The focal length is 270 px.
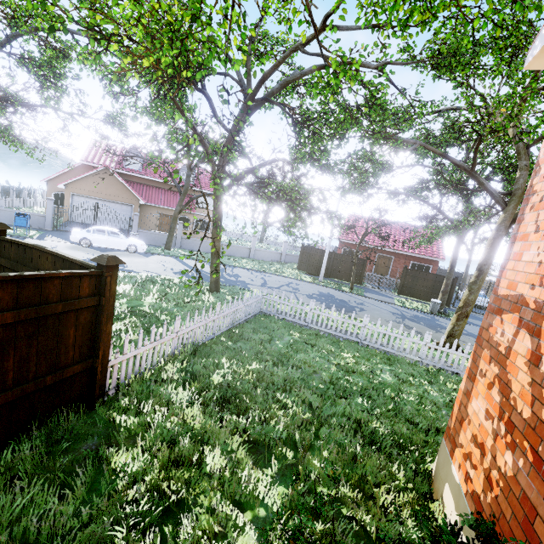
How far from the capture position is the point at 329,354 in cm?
850

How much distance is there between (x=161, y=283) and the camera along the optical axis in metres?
12.4

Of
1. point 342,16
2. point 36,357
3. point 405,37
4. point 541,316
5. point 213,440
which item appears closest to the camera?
point 541,316

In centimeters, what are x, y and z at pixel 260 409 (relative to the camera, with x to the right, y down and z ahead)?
(-22, 258, 512)

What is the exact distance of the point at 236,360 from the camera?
6773 mm

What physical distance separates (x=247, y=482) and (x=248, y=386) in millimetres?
2034

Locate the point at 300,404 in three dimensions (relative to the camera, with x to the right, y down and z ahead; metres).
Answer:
(0.57, 2.64, 5.43)

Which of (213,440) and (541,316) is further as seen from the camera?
(213,440)

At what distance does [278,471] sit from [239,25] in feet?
24.4

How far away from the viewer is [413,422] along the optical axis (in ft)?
18.4

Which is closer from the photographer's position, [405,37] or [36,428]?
[36,428]

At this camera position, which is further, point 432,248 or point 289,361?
point 432,248

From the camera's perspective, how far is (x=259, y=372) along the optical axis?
20.2 ft

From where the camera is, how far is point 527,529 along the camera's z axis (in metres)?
2.25

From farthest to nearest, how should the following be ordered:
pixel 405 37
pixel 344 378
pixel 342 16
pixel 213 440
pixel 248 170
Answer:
1. pixel 248 170
2. pixel 405 37
3. pixel 344 378
4. pixel 342 16
5. pixel 213 440

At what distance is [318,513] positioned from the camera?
269 centimetres

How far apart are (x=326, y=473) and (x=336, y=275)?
920 inches

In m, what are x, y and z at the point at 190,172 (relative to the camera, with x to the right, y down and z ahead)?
(-6.62, -8.15, 22.19)

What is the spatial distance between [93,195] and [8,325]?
27170 mm

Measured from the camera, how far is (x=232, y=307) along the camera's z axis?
8594mm

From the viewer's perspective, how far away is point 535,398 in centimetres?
253

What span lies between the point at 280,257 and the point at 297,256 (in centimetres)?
213

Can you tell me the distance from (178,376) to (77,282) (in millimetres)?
2789
